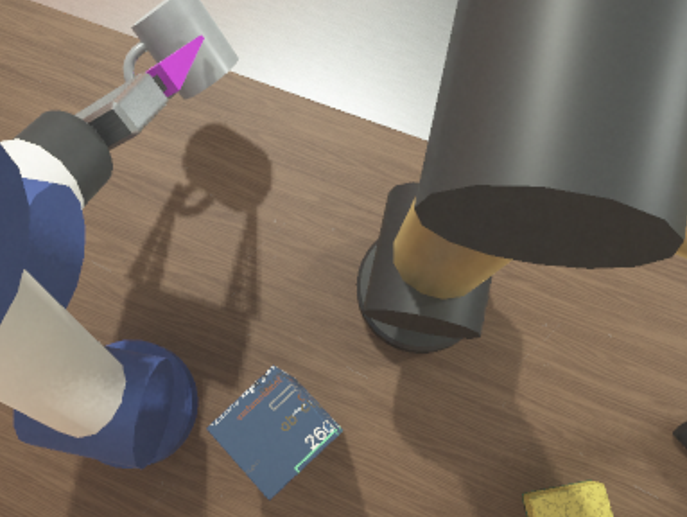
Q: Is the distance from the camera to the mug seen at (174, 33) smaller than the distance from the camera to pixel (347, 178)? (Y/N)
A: Y
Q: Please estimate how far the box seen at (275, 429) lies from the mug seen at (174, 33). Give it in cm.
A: 36.4 cm
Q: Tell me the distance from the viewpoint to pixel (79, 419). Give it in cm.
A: 51.2 cm
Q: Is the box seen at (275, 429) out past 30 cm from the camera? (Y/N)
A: Y
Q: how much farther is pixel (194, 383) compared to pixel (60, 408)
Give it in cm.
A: 24.3 cm
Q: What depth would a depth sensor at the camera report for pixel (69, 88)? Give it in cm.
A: 80.5 cm
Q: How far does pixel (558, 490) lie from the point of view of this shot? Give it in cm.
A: 66.5 cm
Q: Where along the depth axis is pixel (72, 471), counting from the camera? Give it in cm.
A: 70.6 cm
